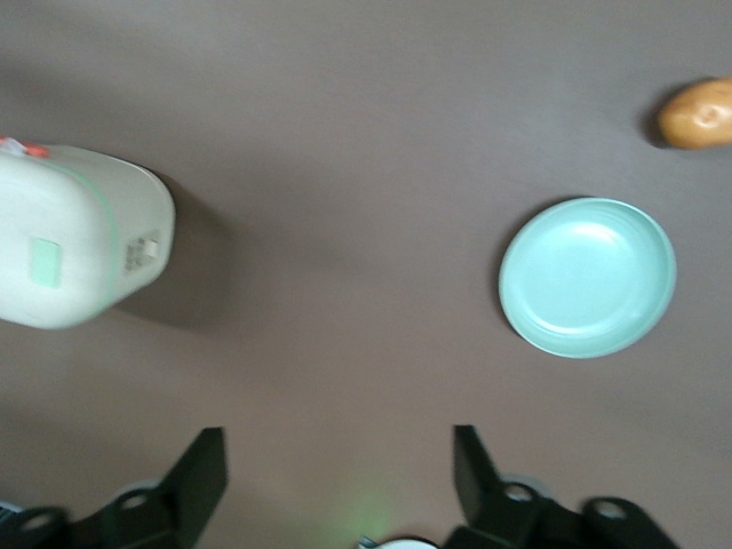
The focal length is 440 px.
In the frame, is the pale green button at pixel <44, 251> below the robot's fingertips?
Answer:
no
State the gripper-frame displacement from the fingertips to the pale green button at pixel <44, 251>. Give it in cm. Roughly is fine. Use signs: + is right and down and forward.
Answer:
(-29, -4, 25)
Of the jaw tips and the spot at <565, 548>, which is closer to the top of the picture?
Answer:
the jaw tips
